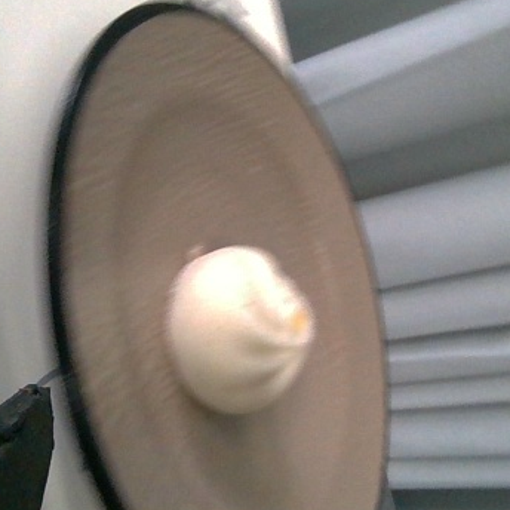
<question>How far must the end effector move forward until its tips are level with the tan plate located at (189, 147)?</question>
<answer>The tan plate located at (189, 147): 14.1 centimetres.</answer>
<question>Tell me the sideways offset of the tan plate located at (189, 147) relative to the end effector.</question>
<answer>I'd say 2.7 centimetres left.</answer>
